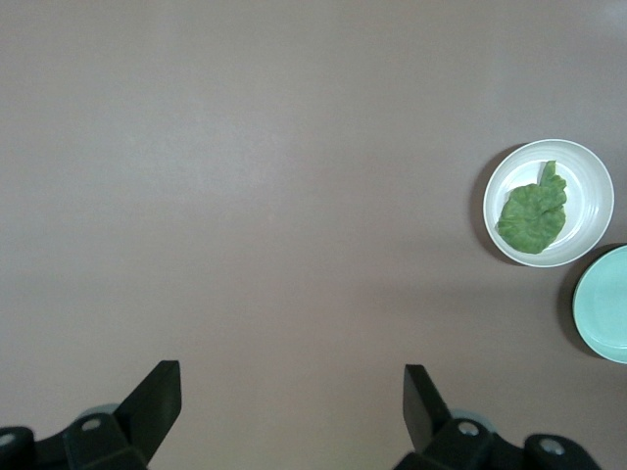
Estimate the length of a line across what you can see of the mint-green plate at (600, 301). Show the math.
Physical size ≈ 15.9 cm
Opposite edges: (600, 258), (600, 354)
Apparent size = 354 − 258 = 96 px
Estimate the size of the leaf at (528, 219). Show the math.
Physical size ≈ 11.7 cm
Opposite edges: (504, 240), (564, 189)
Apparent size = √((564 − 504)² + (240 − 189)²) = 79 px
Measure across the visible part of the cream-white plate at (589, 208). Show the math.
Physical size ≈ 19.8 cm
Opposite edges: (548, 139), (548, 266)
Apparent size = 266 − 139 = 127 px
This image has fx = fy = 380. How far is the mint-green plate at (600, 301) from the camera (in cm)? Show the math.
Distance = focal length × physical size ÷ apparent size = 380 × 15.9 ÷ 96 = 62.9 cm
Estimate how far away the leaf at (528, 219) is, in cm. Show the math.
Distance = focal length × physical size ÷ apparent size = 380 × 11.7 ÷ 79 = 56.3 cm
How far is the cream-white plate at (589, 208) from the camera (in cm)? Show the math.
Distance = focal length × physical size ÷ apparent size = 380 × 19.8 ÷ 127 = 59.2 cm
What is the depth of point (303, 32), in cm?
58.5
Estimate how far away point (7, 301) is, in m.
0.66
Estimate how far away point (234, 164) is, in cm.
61.4
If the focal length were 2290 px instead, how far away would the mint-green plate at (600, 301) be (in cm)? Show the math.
Distance = focal length × physical size ÷ apparent size = 2290 × 15.9 ÷ 96 = 379.3 cm
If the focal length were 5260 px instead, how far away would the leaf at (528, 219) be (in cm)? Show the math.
Distance = focal length × physical size ÷ apparent size = 5260 × 11.7 ÷ 79 = 779.0 cm
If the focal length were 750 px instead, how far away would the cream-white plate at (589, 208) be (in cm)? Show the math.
Distance = focal length × physical size ÷ apparent size = 750 × 19.8 ÷ 127 = 116.9 cm
